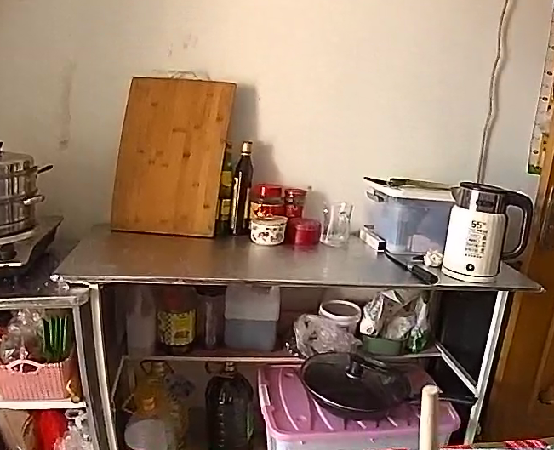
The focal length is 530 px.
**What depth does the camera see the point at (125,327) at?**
It's about 144.5 cm away.

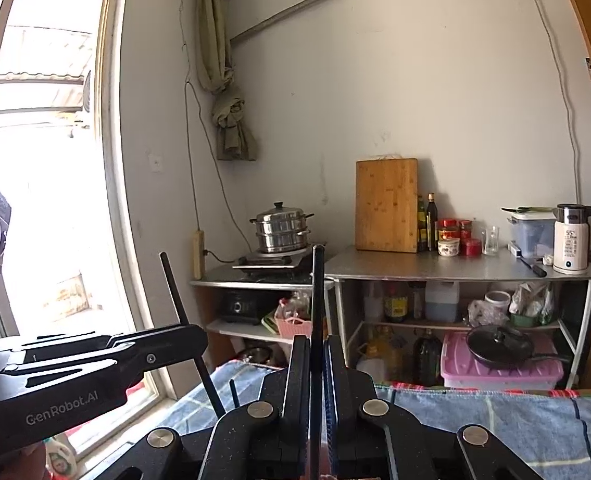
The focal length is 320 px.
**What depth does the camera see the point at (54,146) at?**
It's about 254.2 cm away.

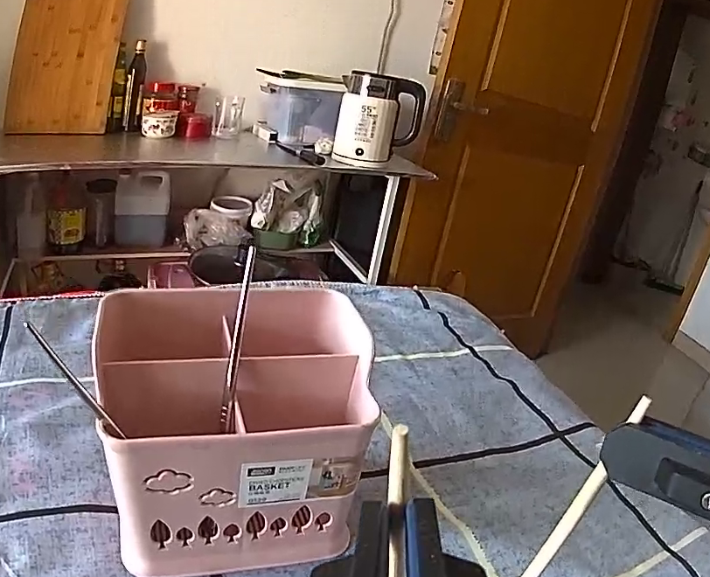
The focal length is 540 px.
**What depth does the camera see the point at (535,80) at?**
It's about 151.4 cm away.

